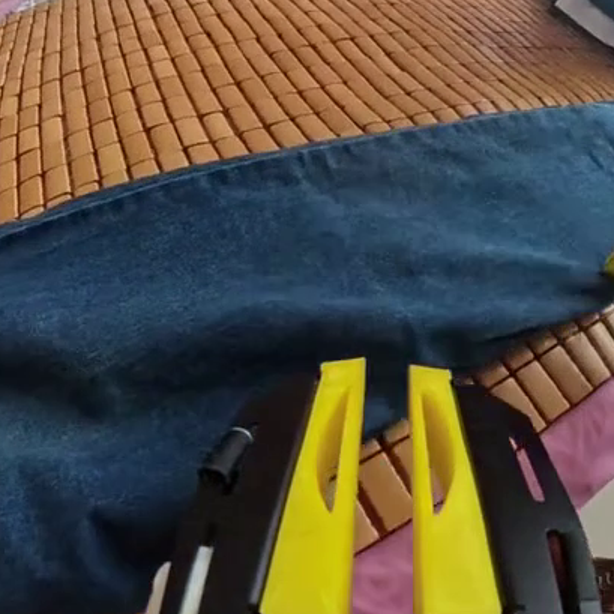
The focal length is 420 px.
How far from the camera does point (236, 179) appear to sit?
31.8 cm

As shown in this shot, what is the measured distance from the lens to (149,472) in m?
0.214

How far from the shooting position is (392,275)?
28.0 centimetres

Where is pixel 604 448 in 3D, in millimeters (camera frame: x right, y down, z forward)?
(216, 101, 247)

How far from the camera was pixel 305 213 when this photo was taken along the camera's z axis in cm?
30.6

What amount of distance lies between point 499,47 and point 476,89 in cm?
15.4

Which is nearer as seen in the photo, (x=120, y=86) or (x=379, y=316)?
(x=379, y=316)

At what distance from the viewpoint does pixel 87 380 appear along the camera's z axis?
240mm

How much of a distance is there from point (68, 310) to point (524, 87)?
20.49 inches

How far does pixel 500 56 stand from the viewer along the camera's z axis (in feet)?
1.576

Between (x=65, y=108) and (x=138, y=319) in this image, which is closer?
(x=138, y=319)

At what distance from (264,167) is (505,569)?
0.316 meters

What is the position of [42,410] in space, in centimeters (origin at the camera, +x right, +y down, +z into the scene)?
(-16.3, 5.6, 23.2)

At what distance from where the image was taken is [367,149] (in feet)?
1.104

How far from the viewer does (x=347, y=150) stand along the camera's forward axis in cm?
33.6

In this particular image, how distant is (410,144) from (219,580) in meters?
0.345

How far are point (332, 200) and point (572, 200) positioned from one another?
212 mm

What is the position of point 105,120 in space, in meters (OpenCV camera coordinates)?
(-0.201, -0.182, 0.382)

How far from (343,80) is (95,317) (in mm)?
338

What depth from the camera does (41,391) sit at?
236 millimetres
